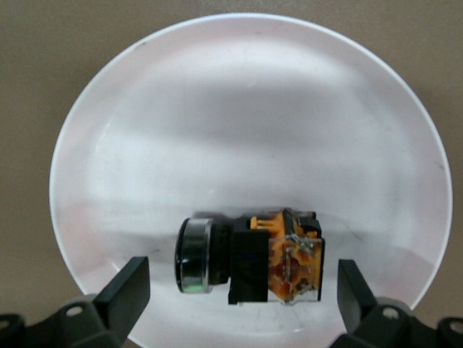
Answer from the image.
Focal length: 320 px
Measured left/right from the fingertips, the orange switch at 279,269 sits 0.016 m to the right.
